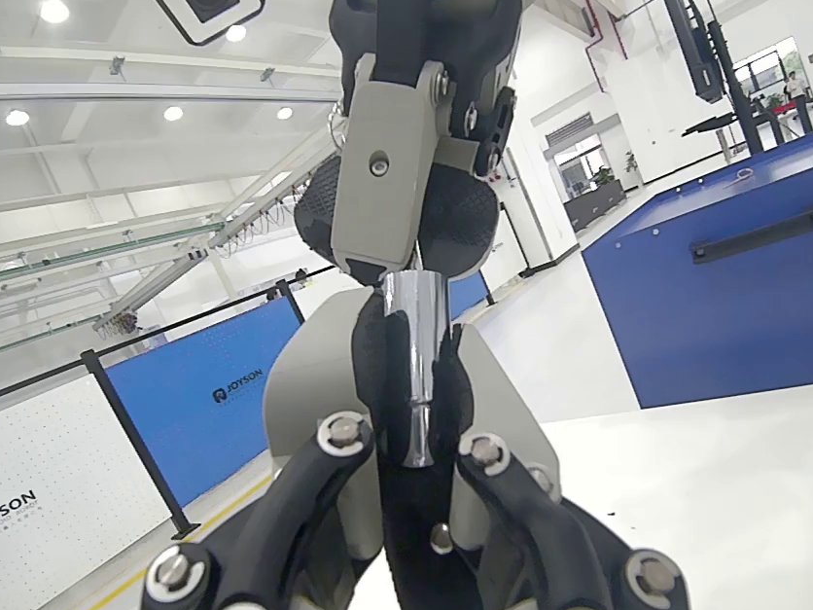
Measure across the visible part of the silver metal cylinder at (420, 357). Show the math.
Actual size: about 4.8 cm
Endpoints: (414, 270), (428, 465)
Size in pixels = sqrt((428 - 414)^2 + (465 - 270)^2) = 196 px
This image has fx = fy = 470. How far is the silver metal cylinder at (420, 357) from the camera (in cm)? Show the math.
Distance = focal length * actual size / size in pixels = 470 * 4.8 / 196 = 11.5 cm
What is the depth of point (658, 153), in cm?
680.4
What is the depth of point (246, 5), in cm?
16.9
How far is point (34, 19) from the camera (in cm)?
362.9
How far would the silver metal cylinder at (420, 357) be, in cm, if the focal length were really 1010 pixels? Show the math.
Distance = focal length * actual size / size in pixels = 1010 * 4.8 / 196 = 24.7 cm
